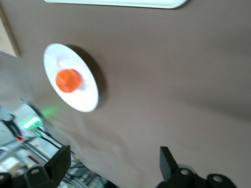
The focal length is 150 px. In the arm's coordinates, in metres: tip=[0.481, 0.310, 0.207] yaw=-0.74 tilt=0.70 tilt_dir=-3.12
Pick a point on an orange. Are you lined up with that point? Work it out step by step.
Orange: at (68, 80)
Spot straight below the gripper: (172, 76)
Gap right in the picture ≈ -0.275 m
Gap up in the picture ≈ -0.060 m
Picture right, in the arm's axes = (cos(yaw), sin(yaw)) = (cos(-0.74), sin(-0.74)) = (0.738, -0.674)
Picture up, in the arm's axes = (-sin(yaw), cos(yaw)) = (0.674, 0.738)
Move = gap right × picture right + gap up × picture up = -0.275 × (0.738, -0.674) + (-0.060) × (0.674, 0.738) = (-0.243, 0.141) m
Target = tip + move = (0.481, 0.310) + (-0.243, 0.141) = (0.238, 0.451) m
Distance to move = √((-0.243)² + 0.141²) = 0.281 m
Lined up (within 0.02 m)? 0.281 ≥ 0.02, so no
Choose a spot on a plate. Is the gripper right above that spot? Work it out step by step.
Plate: at (85, 98)
Spot straight below the gripper: (172, 76)
Gap right in the picture ≈ -0.258 m
Gap up in the picture ≈ -0.138 m
Picture right, in the arm's axes = (cos(yaw), sin(yaw)) = (cos(-0.74), sin(-0.74)) = (0.738, -0.674)
Picture up, in the arm's axes = (-sin(yaw), cos(yaw)) = (0.674, 0.738)
Move = gap right × picture right + gap up × picture up = -0.258 × (0.738, -0.674) + (-0.138) × (0.674, 0.738) = (-0.283, 0.072) m
Target = tip + move = (0.481, 0.310) + (-0.283, 0.072) = (0.198, 0.382) m
Distance to move = √((-0.283)² + 0.072²) = 0.292 m
Lined up (within 0.02 m)? 0.292 ≥ 0.02, so no
